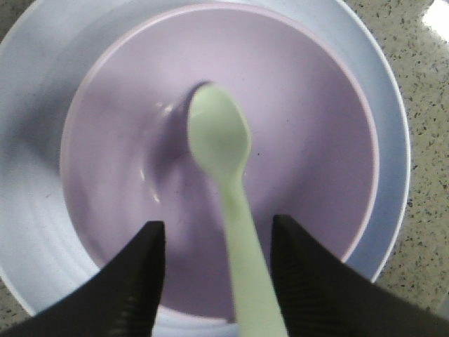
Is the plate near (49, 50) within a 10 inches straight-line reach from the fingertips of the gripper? Yes
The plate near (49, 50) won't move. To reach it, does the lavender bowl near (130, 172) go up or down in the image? Up
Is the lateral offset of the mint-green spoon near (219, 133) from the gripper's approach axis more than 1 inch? No
